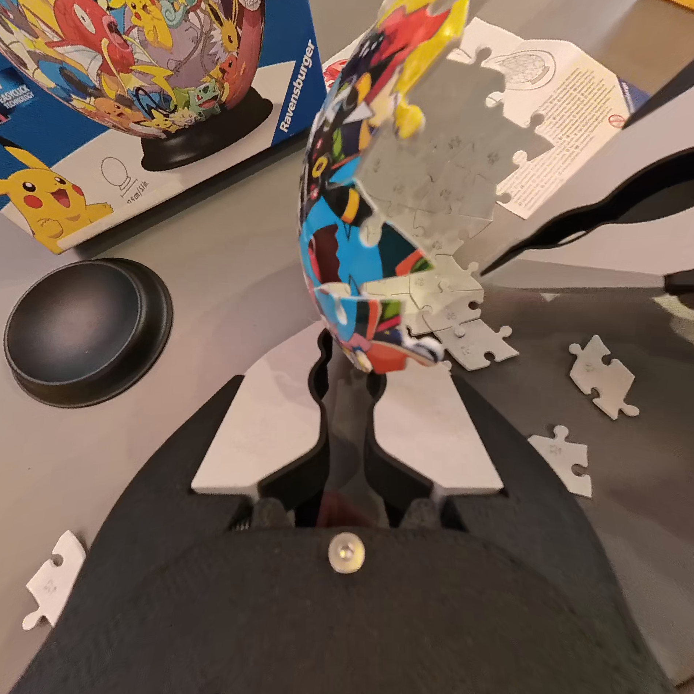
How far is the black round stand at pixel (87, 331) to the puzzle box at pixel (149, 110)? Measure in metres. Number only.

0.119

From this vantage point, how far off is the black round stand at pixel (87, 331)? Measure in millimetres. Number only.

157

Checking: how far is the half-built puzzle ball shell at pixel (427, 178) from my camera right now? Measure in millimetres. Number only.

144

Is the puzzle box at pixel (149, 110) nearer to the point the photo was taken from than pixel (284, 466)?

No.

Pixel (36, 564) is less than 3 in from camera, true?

No.

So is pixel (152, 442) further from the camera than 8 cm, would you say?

Yes.

